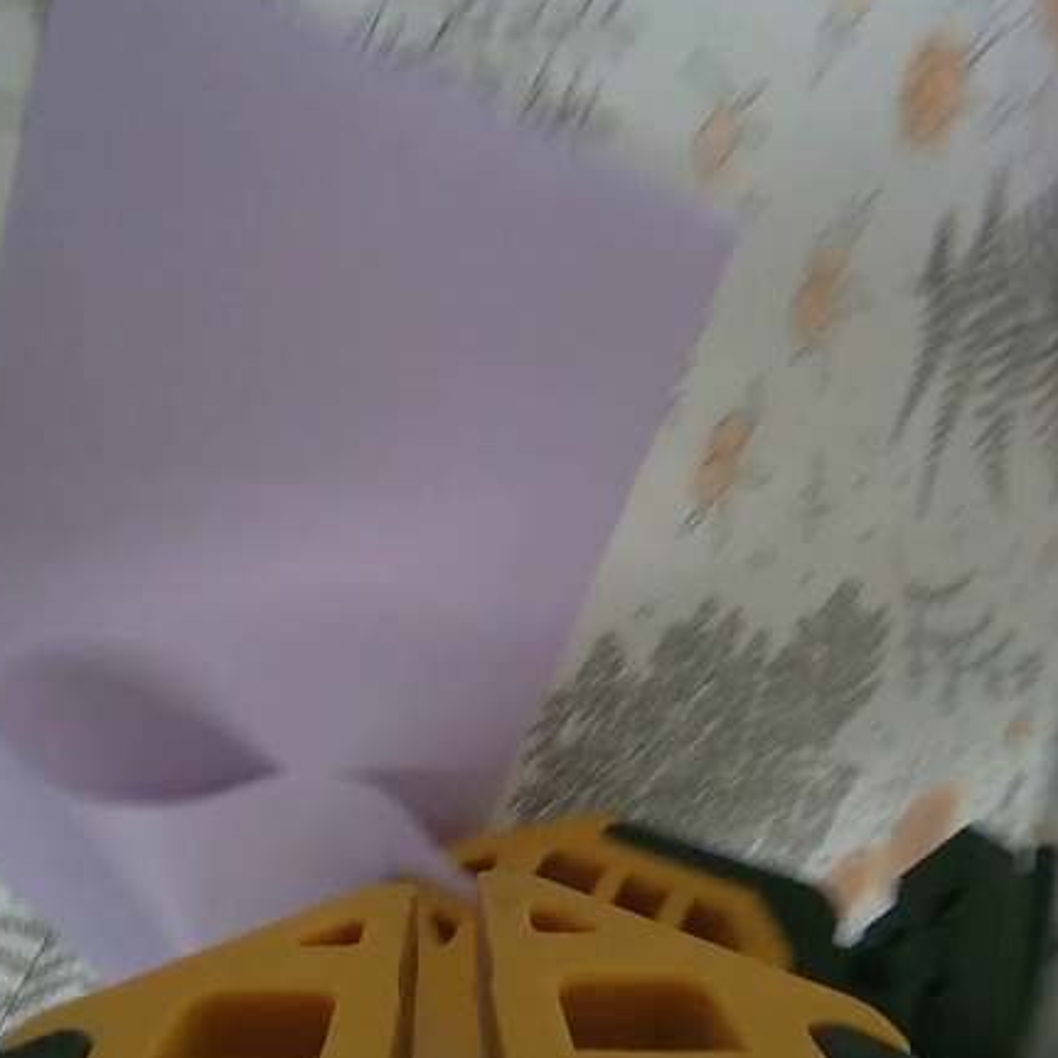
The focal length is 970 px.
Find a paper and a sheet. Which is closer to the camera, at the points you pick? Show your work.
Paper: at (335, 348), depth ≈ 12.8 cm
Sheet: at (862, 109), depth ≈ 16.9 cm
Depths: 12.8 < 16.9
Answer: paper
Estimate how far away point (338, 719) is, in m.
0.151
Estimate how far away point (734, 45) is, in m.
0.148
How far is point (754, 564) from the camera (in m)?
0.199
